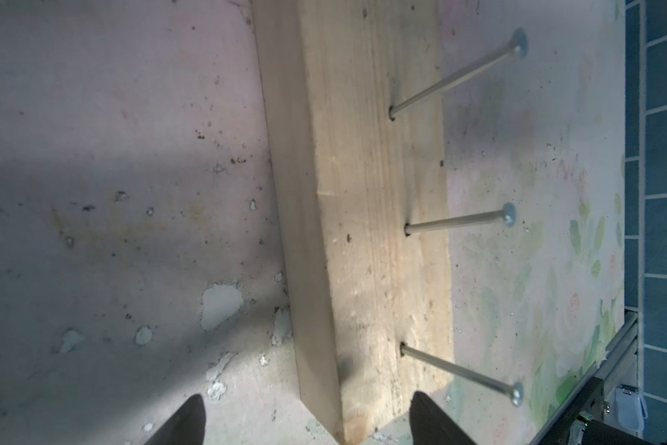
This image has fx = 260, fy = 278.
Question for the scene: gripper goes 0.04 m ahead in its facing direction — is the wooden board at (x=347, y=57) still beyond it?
Yes
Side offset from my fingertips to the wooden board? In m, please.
Measured sideways from the fingers, the position of the wooden board is 0.016 m right.
